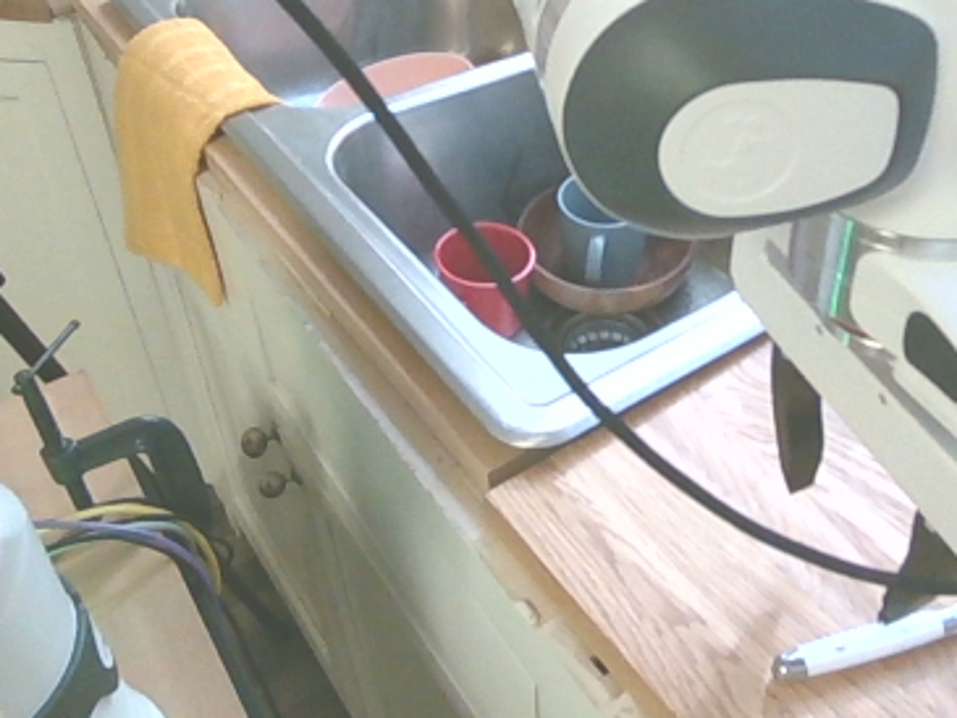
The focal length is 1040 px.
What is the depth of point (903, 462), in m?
0.403
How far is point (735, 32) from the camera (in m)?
0.277
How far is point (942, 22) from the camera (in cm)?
29.7
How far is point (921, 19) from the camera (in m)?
0.290
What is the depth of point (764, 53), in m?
0.276
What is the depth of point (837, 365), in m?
0.433
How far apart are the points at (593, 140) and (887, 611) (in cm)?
28.6
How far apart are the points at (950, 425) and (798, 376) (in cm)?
11.5
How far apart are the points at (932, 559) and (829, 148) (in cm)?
21.0
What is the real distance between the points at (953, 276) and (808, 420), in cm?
17.8
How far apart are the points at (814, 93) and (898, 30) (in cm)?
2.9
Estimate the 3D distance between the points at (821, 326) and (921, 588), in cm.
11.8
